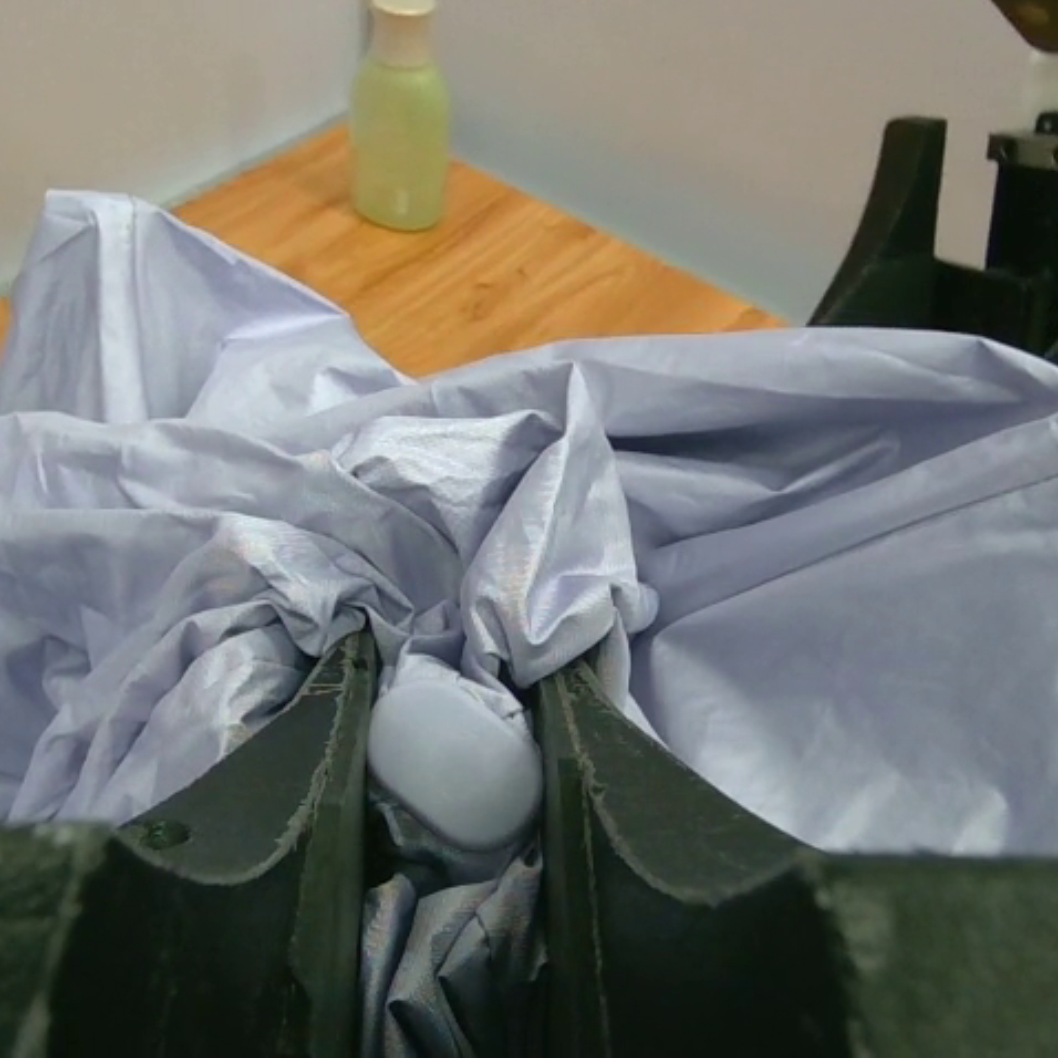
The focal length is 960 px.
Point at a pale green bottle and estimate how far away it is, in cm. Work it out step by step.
Location: (395, 107)
Opposite edges: (350, 112), (448, 112)
Size in the image = 448 - 350 = 98 px
Real size ≈ 8.0 cm
Depth = focal length · real size / size in the image = 960 · 8.0 / 98 = 78.4 cm
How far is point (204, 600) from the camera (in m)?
0.14
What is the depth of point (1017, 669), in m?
0.13
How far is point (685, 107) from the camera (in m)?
0.82
